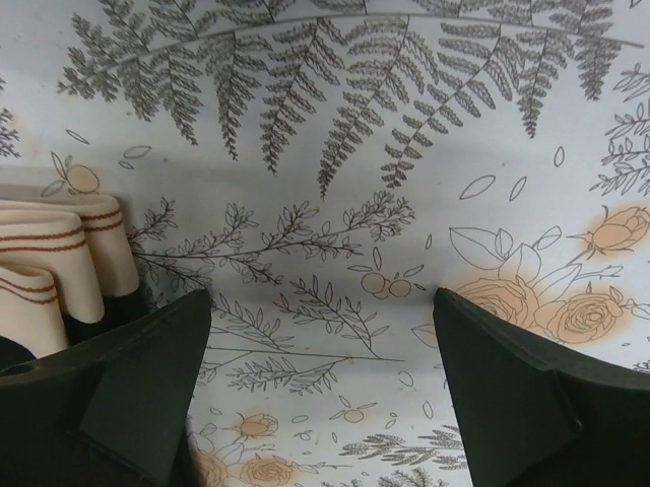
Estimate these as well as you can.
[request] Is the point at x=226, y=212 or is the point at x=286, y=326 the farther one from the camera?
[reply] The point at x=286, y=326
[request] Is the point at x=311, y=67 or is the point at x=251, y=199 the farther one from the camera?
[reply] The point at x=251, y=199
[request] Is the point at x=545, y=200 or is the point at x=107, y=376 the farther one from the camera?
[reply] The point at x=545, y=200
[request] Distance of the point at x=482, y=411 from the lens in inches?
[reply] 4.1 in
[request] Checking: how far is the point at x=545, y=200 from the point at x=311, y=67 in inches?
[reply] 3.4 in
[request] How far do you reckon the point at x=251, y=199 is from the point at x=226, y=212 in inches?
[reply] 0.4 in
